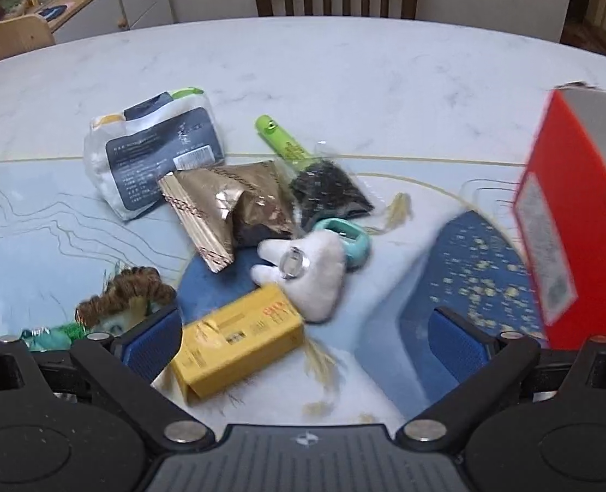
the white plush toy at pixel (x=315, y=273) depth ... 232mm
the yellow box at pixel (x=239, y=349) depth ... 205mm
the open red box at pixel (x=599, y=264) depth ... 167mm
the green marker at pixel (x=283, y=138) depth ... 327mm
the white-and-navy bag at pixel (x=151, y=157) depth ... 301mm
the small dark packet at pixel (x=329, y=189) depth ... 279mm
